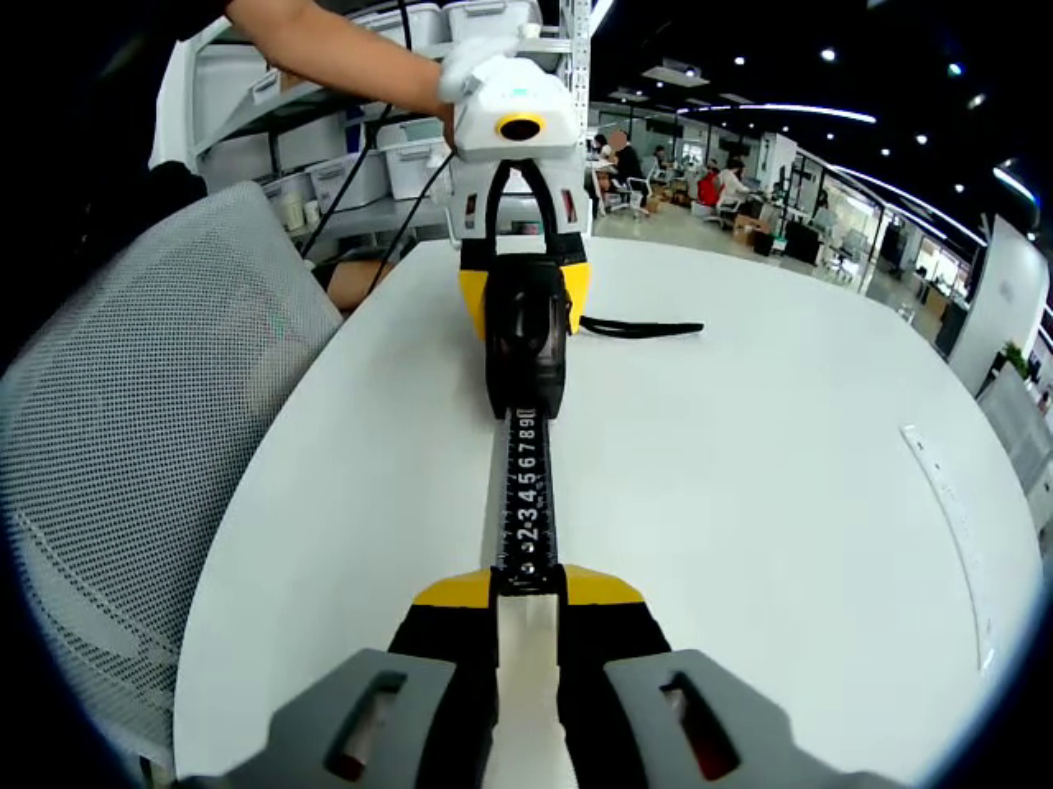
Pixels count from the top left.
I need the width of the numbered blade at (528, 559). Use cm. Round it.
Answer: I'd say 2 cm.
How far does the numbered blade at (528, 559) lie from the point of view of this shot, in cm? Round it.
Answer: 12 cm from the camera.
